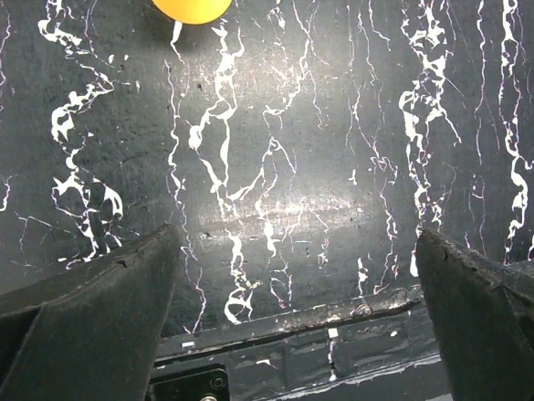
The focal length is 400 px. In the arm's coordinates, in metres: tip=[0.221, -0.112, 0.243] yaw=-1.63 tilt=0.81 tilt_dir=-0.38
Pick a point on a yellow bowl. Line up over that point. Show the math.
Yellow bowl: pixel (193, 3)
Where the gripper would land: (221, 177)
Gap right in the image ≈ -0.022 m
Gap up in the image ≈ 0.151 m
Image right, in the arm's axes = (cos(yaw), sin(yaw)) = (cos(-1.63), sin(-1.63)) = (-0.059, -0.998)
Image up, in the arm's axes = (-sin(yaw), cos(yaw)) = (0.998, -0.059)
Move = gap right · image right + gap up · image up = -0.022 · (-0.059, -0.998) + 0.151 · (0.998, -0.059) = (0.152, 0.013) m
Target = tip + move = (0.221, -0.112) + (0.152, 0.013) = (0.373, -0.099) m
Distance to move = √(0.152² + 0.013²) = 0.153 m
Lined up before the move (within 0.02 m)? 0.153 ≥ 0.02, so no
